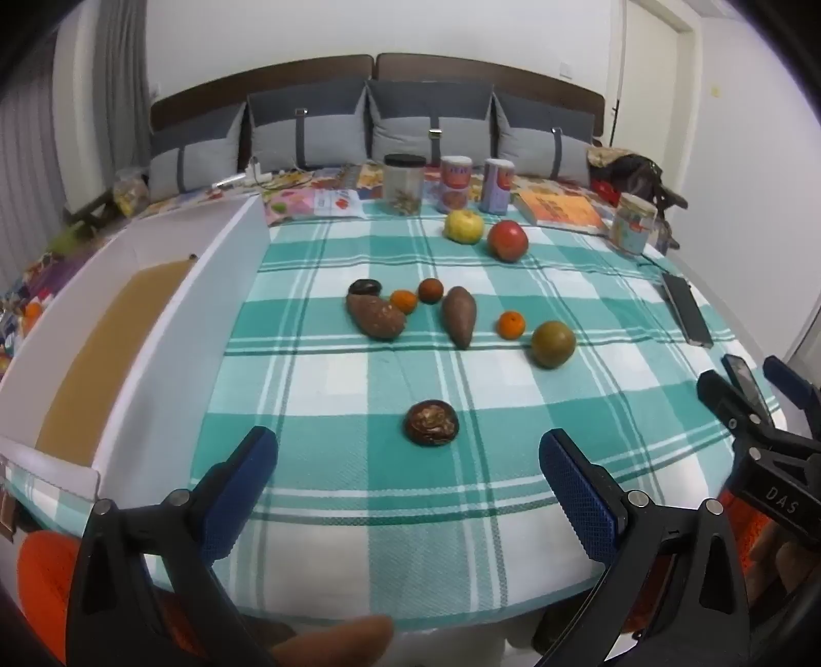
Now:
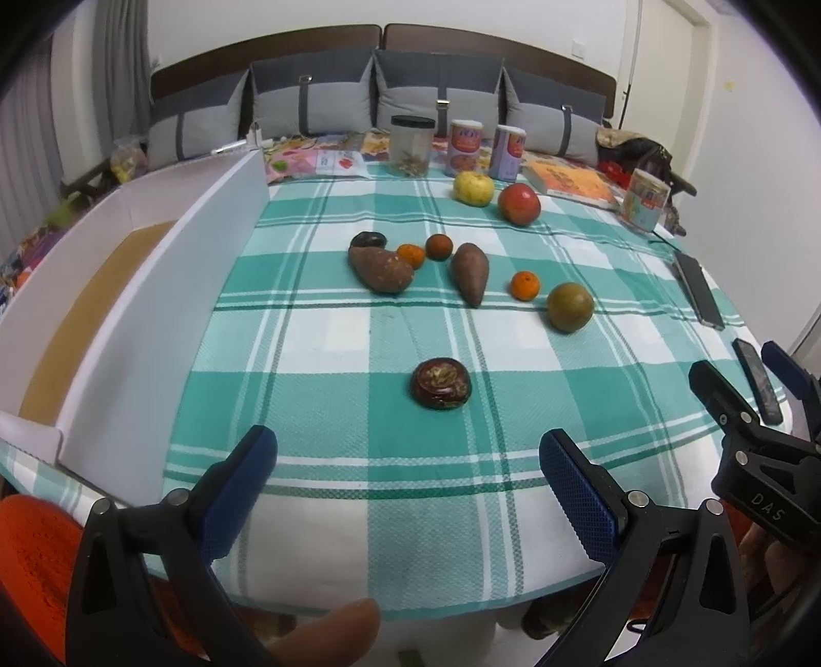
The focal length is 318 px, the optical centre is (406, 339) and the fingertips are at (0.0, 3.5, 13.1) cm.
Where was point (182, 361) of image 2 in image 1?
[198, 404]
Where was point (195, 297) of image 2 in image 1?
[207, 342]
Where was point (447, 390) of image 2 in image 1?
[436, 430]
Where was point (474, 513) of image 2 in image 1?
[461, 536]
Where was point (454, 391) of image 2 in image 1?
[442, 430]
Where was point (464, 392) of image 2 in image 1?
[452, 430]
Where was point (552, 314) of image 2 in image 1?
[536, 352]
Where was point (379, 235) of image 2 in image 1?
[374, 282]
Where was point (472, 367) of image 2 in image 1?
[460, 406]
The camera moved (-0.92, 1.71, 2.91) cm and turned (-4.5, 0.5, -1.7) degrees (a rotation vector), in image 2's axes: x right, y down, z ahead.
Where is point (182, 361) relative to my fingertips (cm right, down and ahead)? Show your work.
Same point in image 1: (198, 404)
Lens distortion: too large to triangulate
Depth by eye ≈ 22.1 cm
Right of the camera ≈ -19.1 cm
Down from the camera ≈ 1.9 cm
From the fingertips = (right, down, depth) - fingertips = (-19.1, 1.9, 22.1) - (0.0, 3.5, 13.1) = (-19.1, -1.6, 9.0) cm
Between the fingers? no
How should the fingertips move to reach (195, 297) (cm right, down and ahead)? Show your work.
Same point in image 1: (207, 342)
Lens distortion: too large to triangulate
Depth by eye ≈ 24.6 cm
Right of the camera ≈ -19.6 cm
Down from the camera ≈ -3.9 cm
From the fingertips = (right, down, depth) - fingertips = (-19.6, -3.9, 24.6) - (0.0, 3.5, 13.1) = (-19.6, -7.4, 11.5) cm
Between the fingers? no
